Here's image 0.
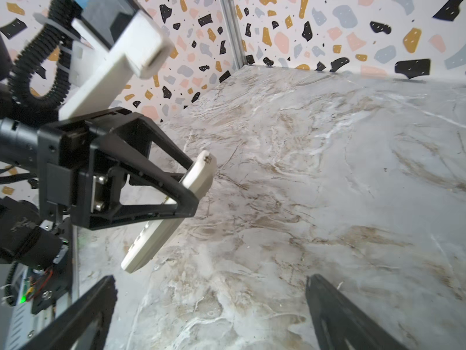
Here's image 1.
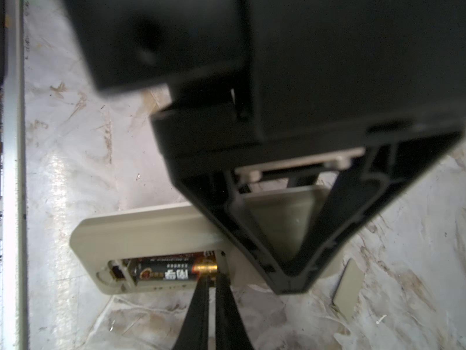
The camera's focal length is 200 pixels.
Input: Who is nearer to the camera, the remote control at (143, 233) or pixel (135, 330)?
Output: The remote control at (143, 233).
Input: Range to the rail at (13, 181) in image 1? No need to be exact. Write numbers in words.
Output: Thirteen centimetres.
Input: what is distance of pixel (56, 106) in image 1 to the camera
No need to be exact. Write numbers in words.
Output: Fifteen centimetres.
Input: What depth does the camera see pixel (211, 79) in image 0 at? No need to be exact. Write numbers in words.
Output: Seventy-six centimetres.
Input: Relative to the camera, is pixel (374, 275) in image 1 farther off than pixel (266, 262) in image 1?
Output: Yes.
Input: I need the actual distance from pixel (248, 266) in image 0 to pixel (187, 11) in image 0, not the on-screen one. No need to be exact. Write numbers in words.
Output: Seventy-three centimetres.
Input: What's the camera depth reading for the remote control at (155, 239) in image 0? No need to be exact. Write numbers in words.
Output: Seventeen centimetres.
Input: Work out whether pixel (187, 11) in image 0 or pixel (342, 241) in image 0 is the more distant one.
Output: Pixel (187, 11) in image 0.
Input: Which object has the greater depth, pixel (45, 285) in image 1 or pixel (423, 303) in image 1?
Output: Pixel (423, 303) in image 1.
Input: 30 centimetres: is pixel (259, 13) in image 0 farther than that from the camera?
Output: Yes.
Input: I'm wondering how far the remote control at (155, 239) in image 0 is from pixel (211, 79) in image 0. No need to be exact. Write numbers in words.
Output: Seventy-two centimetres.
